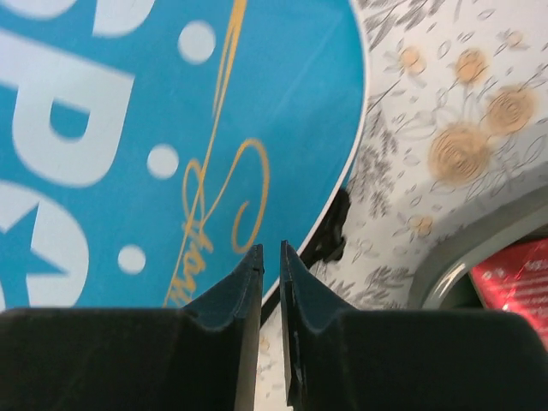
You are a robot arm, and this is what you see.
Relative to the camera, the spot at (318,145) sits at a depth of 20.9 cm.
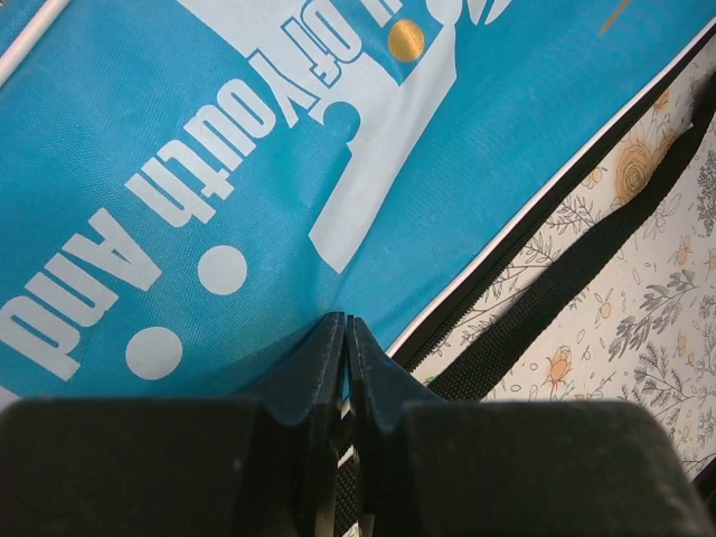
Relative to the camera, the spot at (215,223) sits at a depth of 12.8 cm.
